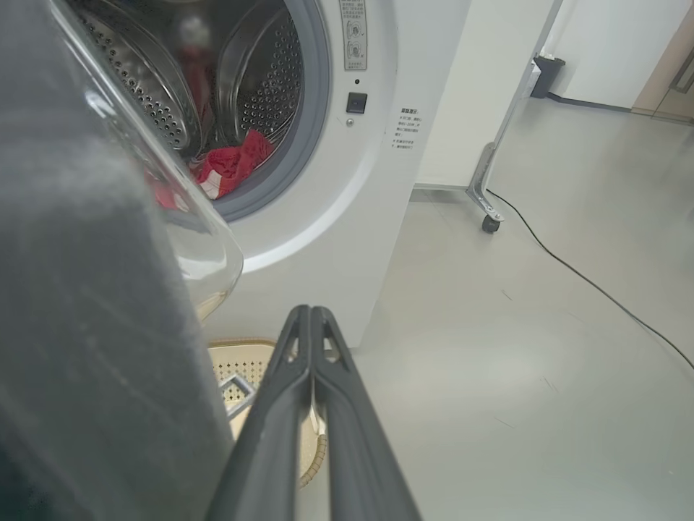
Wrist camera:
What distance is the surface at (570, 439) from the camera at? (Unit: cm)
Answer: 62.8 cm
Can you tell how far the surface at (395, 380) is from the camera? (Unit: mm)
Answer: 644 mm
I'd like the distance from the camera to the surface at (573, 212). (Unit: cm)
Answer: 133.7 cm
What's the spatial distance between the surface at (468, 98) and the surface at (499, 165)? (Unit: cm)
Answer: 68.8 cm
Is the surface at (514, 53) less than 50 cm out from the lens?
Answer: no
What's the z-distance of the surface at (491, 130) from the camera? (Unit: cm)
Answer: 105.9 cm
